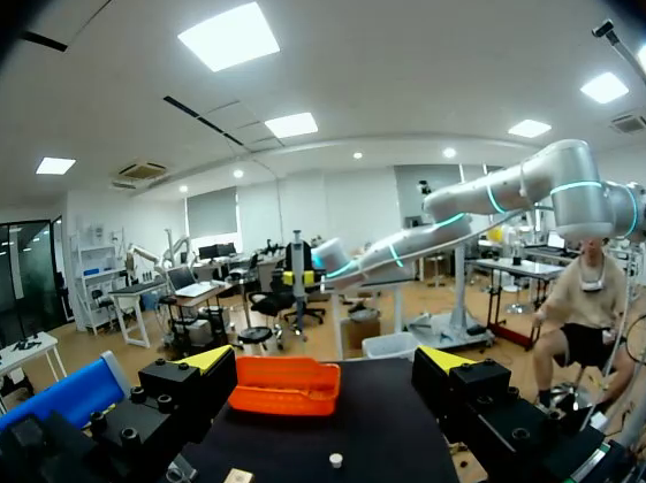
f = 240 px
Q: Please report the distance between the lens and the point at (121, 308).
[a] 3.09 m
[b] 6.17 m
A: a
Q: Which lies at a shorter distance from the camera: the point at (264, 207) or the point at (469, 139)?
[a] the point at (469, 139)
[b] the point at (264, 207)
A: a
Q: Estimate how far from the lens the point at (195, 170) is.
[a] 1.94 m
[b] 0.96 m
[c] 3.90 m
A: c
